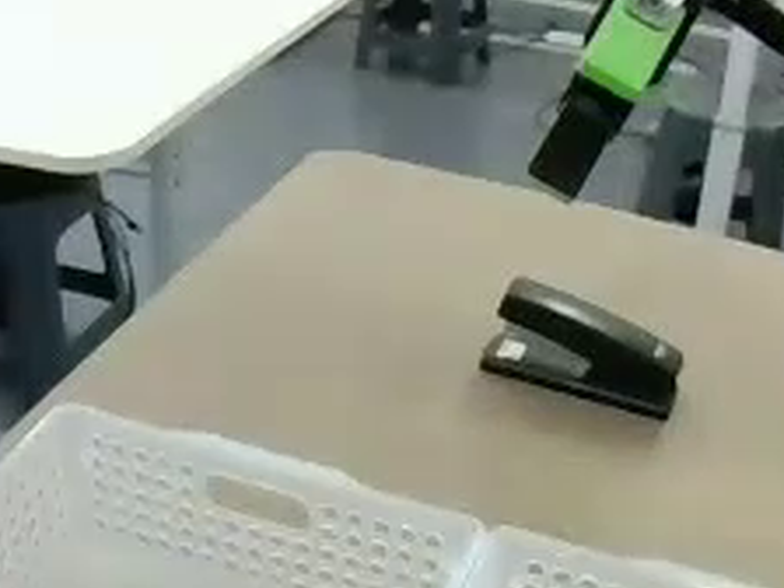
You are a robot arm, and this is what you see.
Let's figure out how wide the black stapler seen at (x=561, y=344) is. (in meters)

About 0.052 meters across.

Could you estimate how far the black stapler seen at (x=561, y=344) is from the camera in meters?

The camera is 0.727 meters from the black stapler seen at (x=561, y=344).

